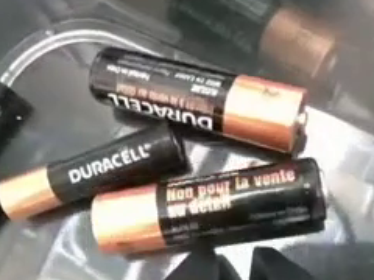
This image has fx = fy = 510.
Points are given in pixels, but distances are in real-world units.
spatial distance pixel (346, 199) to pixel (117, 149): 0.05 meters
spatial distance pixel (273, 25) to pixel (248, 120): 0.03 meters
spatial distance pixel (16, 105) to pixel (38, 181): 0.03 meters
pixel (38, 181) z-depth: 0.12 meters
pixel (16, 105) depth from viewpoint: 0.13 meters
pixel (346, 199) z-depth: 0.11 meters
